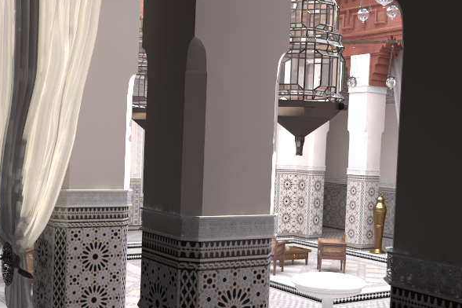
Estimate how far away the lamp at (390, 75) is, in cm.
526.7
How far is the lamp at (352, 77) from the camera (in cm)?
541.5
